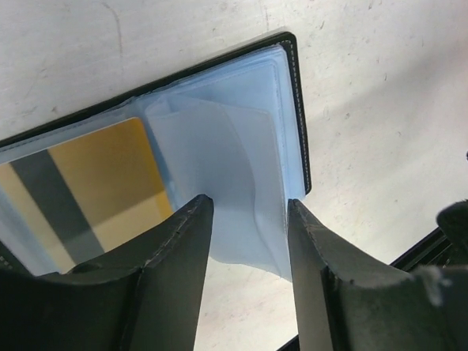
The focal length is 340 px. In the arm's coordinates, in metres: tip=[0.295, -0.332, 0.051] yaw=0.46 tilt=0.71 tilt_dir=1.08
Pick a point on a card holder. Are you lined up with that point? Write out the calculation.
Card holder: pixel (62, 190)
Where the gripper would land if lowered straight down: (237, 195)
Error right in the image ≈ -0.065 m
Error up in the image ≈ 0.015 m
Image right, in the arm's axes = (cos(yaw), sin(yaw)) = (cos(0.46), sin(0.46)) = (0.896, 0.444)
Image up, in the arm's axes = (-sin(yaw), cos(yaw)) = (-0.444, 0.896)
Move = error right * image right + error up * image up = -0.065 * (0.896, 0.444) + 0.015 * (-0.444, 0.896) = (-0.065, -0.015) m
Goal = tip + move = (0.295, -0.332) + (-0.065, -0.015) = (0.230, -0.347) m
Distance to move = sqrt((-0.065)^2 + (-0.015)^2) = 0.067 m
Lined up (within 0.02 m)? 0.067 >= 0.02, so no
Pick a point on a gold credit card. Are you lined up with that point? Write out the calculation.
Gold credit card: pixel (83, 188)
Where the gripper would land if lowered straight down: (237, 195)
Error right in the image ≈ -0.058 m
Error up in the image ≈ 0.013 m
Image right, in the arm's axes = (cos(yaw), sin(yaw)) = (cos(0.46), sin(0.46)) = (0.896, 0.444)
Image up, in the arm's axes = (-sin(yaw), cos(yaw)) = (-0.444, 0.896)
Move = error right * image right + error up * image up = -0.058 * (0.896, 0.444) + 0.013 * (-0.444, 0.896) = (-0.058, -0.014) m
Goal = tip + move = (0.295, -0.332) + (-0.058, -0.014) = (0.237, -0.346) m
Distance to move = sqrt((-0.058)^2 + (-0.014)^2) = 0.060 m
Lined up (within 0.02 m)? 0.060 >= 0.02, so no
